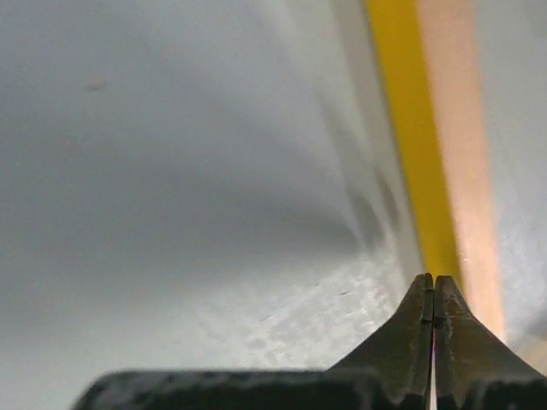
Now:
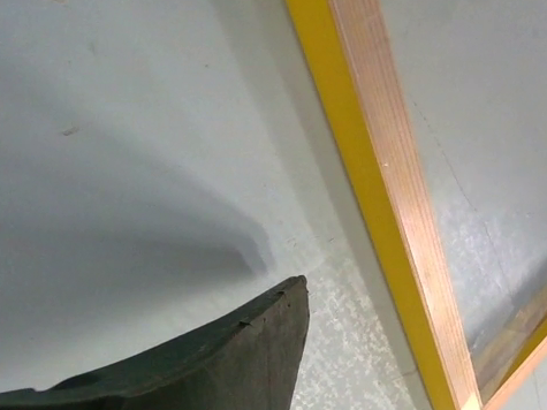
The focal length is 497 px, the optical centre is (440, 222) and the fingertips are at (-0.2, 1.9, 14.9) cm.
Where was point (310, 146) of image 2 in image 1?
[365, 127]
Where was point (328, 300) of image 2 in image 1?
[366, 299]
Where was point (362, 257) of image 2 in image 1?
[406, 255]
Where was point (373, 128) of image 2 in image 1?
[438, 104]
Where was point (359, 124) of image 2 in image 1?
[423, 96]
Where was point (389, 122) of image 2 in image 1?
[456, 102]
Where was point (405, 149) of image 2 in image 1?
[469, 135]
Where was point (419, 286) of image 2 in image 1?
[466, 281]
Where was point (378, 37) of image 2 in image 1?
[458, 4]
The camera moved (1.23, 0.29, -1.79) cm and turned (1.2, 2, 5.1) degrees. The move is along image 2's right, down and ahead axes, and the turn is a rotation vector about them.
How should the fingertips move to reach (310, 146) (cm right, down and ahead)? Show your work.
In image 1: (365, 127)
Lens distortion: small
Without the rotation = (365, 127) rotated by (-1.2, -2, -5.1) degrees = (340, 145)
Disparity in x = 340 − 310 = 30 px
Pixels from centre = 340 − 440 = -100 px
Depth = (focal length × move right − pixels from centre × move ahead) / disparity = (497 × 1.23 − (-100) × (-1.79)) / 30 = (611.31 − 179) / 30 = 432.31 / 30 = 14.4 cm
Right of the camera = (x − centre x) × depth / focal length = (310 − 440) × 14.4 / 497 = -3.8 cm
Down from the camera = (y − centre y) × depth / focal length = (146 − 222) × 14.4 / 497 = -2.2 cm
From the fingertips = (right, down, depth) − fingertips = (-3.8, -2.2, 14.4) − (-0.2, 1.9, 14.9) = (-3.6, -4.1, -0.5) cm
Between the fingers? no
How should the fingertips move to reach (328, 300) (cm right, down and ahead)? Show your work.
In image 1: (366, 299)
Lens distortion: small
Without the rotation = (366, 299) rotated by (-1.2, -2, -5.1) degrees = (356, 317)
Disparity in x = 356 − 328 = 28 px
Pixels from centre = 356 − 440 = -84 px
Depth = (focal length × move right − pixels from centre × move ahead) / disparity = (497 × 1.23 − (-84) × (-1.79)) / 28 = (611.31 − 150.36) / 28 = 460.95 / 28 = 16.5 cm
Right of the camera = (x − centre x) × depth / focal length = (328 − 440) × 16.5 / 497 = -3.7 cm
Down from the camera = (y − centre y) × depth / focal length = (300 − 222) × 16.5 / 497 = 2.6 cm
From the fingertips = (right, down, depth) − fingertips = (-3.7, 2.6, 16.5) − (-0.2, 1.9, 14.9) = (-3.5, 0.7, 1.6) cm
Between the fingers? maybe
